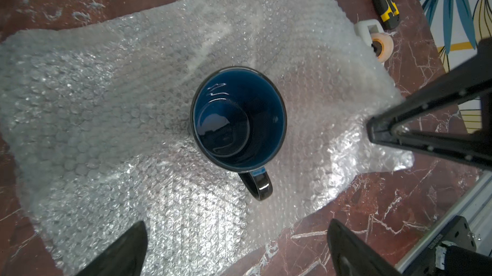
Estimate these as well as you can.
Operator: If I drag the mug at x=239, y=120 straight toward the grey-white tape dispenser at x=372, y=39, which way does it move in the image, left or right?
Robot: right
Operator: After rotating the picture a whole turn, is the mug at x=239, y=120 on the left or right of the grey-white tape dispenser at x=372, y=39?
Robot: left
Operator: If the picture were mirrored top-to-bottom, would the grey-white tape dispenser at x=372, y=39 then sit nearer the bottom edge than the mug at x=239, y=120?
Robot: yes
